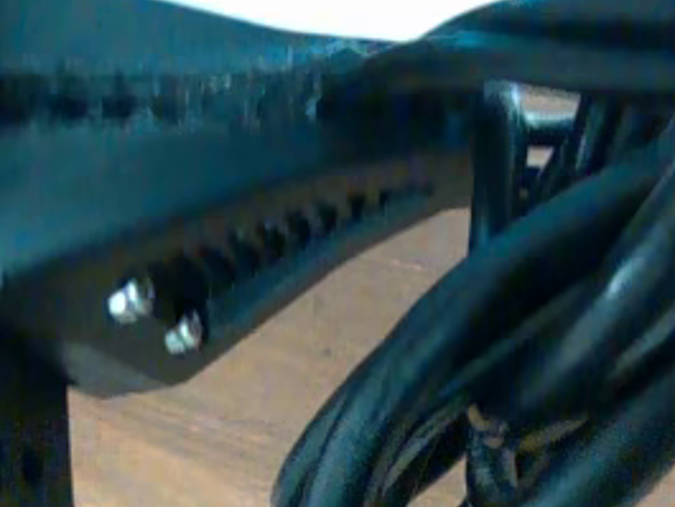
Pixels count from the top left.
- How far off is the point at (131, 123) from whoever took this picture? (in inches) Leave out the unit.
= 4.3
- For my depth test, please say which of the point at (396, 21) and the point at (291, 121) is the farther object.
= point at (396, 21)
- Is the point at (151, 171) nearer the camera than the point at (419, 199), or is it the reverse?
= point at (151, 171)
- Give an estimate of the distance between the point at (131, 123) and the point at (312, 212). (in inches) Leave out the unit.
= 1.2
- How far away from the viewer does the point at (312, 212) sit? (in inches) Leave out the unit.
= 5.0
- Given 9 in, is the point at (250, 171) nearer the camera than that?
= Yes.
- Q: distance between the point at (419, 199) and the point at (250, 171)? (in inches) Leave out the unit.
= 1.2
